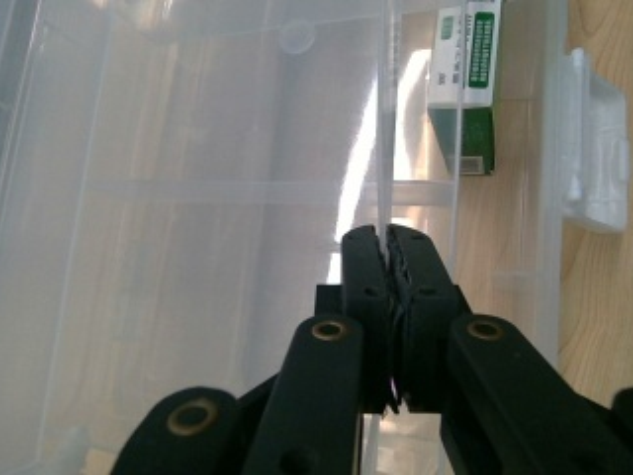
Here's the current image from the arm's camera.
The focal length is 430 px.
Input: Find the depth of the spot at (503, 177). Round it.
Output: About 0.26 meters.
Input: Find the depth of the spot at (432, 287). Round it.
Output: About 0.08 meters.
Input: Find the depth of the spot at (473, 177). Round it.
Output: About 0.26 meters.
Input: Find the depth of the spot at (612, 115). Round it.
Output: About 0.19 meters.
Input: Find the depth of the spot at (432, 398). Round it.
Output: About 0.08 meters.
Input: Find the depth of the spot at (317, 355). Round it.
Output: About 0.07 meters.
